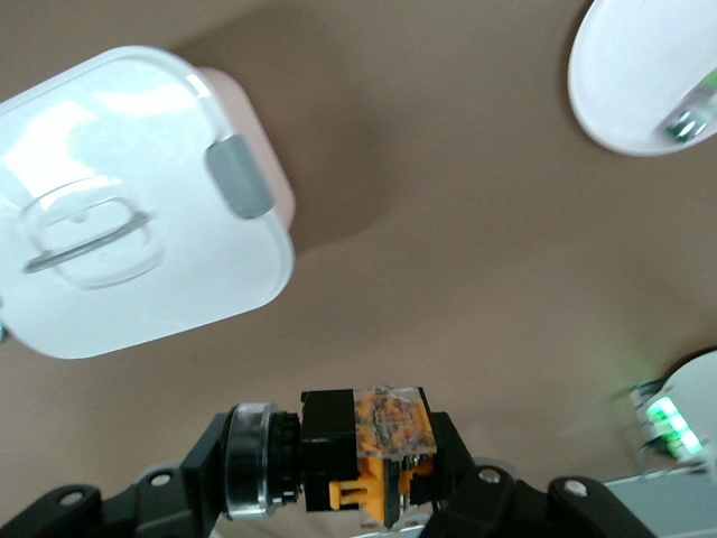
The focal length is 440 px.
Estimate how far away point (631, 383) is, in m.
0.61
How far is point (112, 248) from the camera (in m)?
0.40
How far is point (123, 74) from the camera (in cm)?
32.1
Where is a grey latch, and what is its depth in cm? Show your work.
Location: (232, 165)
Edges: (221, 142), (258, 217)
Span in pixels = √((258 − 221)² + (217 − 142)²) = 84 px
Physical span ≈ 6.6 cm
Distance from the camera = focal length × physical span / span in pixels = 440 × 6.6 / 84 = 34.6 cm
